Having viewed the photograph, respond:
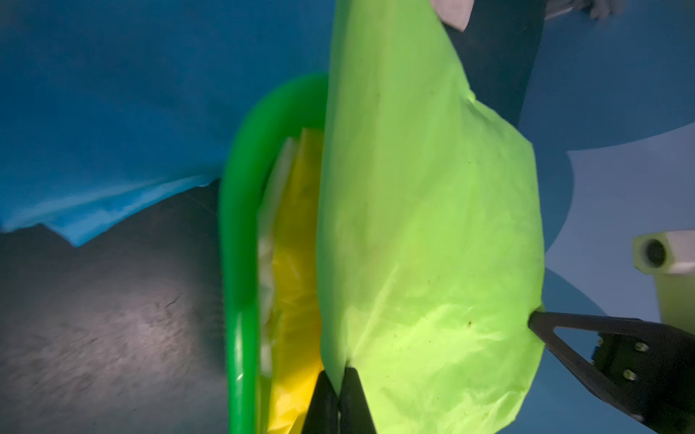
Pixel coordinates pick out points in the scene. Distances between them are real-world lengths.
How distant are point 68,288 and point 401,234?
0.194m

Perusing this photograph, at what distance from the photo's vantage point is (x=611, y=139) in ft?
1.378

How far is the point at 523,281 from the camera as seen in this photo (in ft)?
0.610

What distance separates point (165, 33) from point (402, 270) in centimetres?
17.1

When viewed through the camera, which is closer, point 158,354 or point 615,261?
point 158,354

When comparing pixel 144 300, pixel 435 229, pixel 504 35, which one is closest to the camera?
pixel 435 229

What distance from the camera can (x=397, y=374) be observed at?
11.7cm

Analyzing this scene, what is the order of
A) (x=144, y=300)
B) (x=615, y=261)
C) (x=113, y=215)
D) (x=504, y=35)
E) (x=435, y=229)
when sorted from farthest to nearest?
(x=615, y=261), (x=504, y=35), (x=144, y=300), (x=113, y=215), (x=435, y=229)

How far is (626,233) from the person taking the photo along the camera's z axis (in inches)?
16.58

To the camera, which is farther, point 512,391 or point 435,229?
point 512,391

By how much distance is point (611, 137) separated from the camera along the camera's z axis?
1.377 feet

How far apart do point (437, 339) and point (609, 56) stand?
1.915 feet

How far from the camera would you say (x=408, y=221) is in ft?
0.330

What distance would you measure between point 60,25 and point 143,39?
0.098 ft

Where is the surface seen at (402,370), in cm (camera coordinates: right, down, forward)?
(2.9, 6.7, 11.8)

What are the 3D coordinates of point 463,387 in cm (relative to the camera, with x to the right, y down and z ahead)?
(7.7, 9.9, 15.6)

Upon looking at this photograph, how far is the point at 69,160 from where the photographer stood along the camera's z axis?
11.8 cm

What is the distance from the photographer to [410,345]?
0.119m

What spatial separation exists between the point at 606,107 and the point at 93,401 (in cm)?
73.7

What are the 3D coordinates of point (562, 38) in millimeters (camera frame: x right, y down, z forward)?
(398, -317, 441)

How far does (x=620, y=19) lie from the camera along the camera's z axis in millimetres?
397

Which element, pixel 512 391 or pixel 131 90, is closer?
pixel 131 90

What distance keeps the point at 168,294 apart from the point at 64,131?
4.23 inches
